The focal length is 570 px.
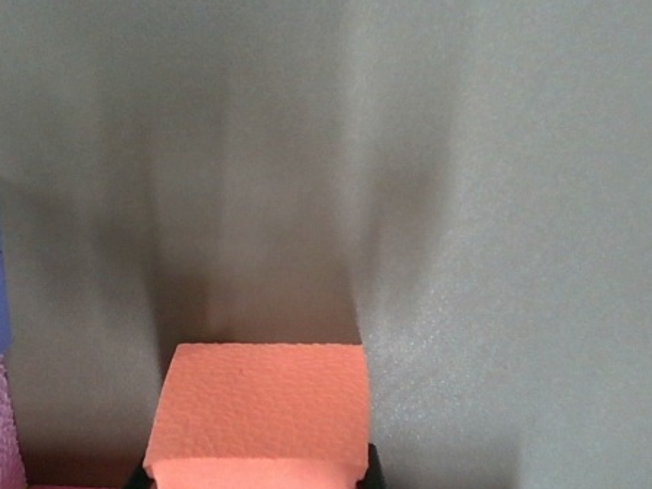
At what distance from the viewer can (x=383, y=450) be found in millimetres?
194

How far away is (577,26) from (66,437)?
207mm

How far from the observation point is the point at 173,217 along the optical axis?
0.557 ft

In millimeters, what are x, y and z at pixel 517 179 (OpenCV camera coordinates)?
(55, -18, 166)

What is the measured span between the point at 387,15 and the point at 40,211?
116mm

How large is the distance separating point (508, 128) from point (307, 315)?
8.0cm

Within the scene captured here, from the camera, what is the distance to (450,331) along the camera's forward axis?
18.0 cm

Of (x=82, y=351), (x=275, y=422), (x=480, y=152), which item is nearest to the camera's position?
(x=275, y=422)

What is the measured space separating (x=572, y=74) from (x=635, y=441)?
0.407 ft

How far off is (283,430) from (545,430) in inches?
3.99

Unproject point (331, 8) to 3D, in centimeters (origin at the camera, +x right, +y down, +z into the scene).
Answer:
(0.1, -6.2, 15.2)

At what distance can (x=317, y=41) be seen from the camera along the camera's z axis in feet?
0.508

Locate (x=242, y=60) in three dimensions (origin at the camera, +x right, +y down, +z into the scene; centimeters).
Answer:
(-2.3, -5.0, 15.6)

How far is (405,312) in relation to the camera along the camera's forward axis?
17.8 cm

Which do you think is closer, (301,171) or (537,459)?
(301,171)

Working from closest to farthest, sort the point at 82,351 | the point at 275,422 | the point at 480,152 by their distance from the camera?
1. the point at 275,422
2. the point at 480,152
3. the point at 82,351

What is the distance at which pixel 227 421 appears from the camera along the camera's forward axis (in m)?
0.139

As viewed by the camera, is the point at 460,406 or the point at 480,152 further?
the point at 460,406

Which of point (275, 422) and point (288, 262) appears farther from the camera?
point (288, 262)

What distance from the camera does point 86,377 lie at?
7.36 inches

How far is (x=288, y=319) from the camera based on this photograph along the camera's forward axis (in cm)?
17.9

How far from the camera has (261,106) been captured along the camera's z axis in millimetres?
160

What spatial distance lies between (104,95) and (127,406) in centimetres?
10.4
